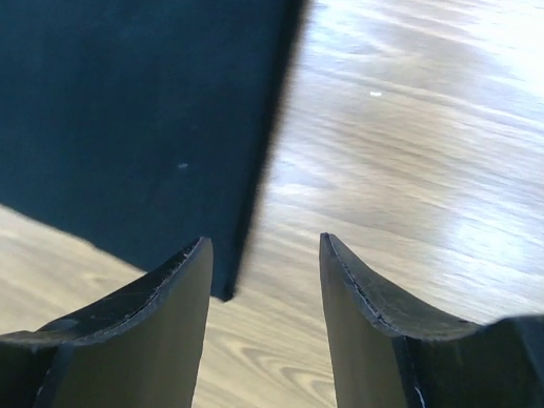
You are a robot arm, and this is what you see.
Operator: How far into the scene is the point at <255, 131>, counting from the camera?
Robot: About 22.9 cm.
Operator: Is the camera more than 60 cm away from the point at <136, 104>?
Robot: No.
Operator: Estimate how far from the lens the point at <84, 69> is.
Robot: About 25.0 cm.
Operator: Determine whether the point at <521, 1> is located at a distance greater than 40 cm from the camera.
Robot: No.
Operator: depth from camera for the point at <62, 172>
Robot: About 28.7 cm.
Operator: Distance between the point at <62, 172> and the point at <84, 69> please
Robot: About 7.7 cm.
